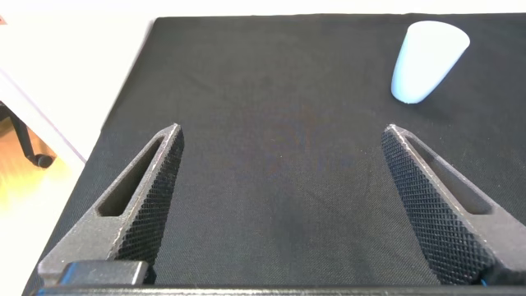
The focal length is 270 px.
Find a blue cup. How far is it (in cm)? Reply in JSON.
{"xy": [426, 62], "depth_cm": 35.3}
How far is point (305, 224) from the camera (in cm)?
30.9
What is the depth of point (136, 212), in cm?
7.9
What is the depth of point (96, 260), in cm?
6.5
